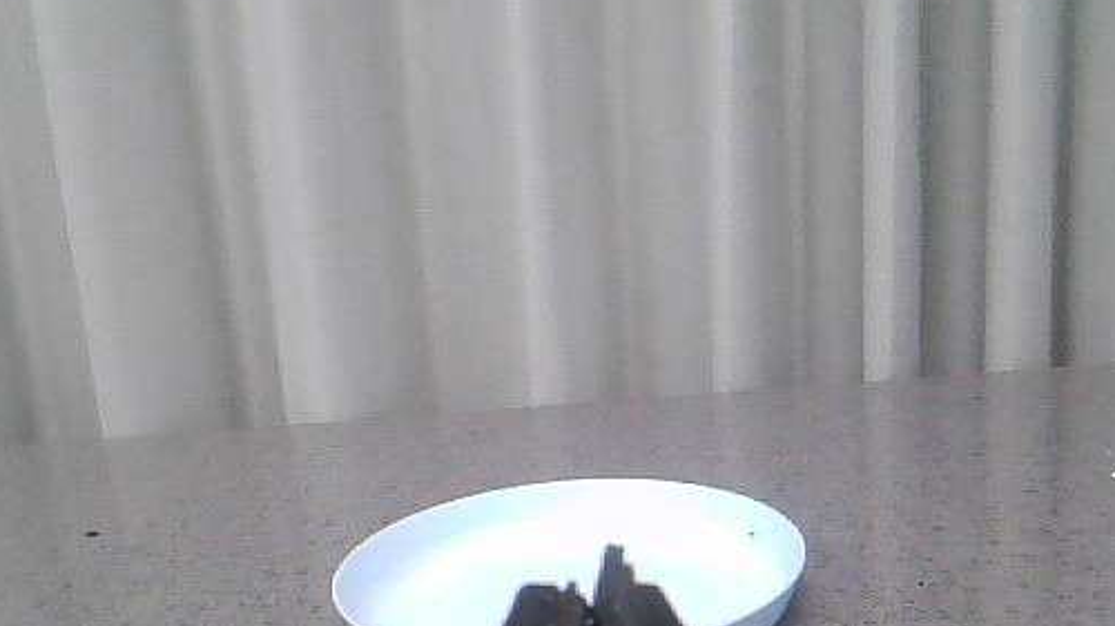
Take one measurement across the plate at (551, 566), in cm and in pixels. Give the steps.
Actual size ≈ 18.0 cm
Opposite edges: (333, 603), (806, 556)
Size in pixels = sqrt((806 - 333)^2 + (603 - 556)^2) = 475 px
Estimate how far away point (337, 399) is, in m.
0.779
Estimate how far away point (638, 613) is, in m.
0.111
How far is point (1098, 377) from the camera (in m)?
0.734
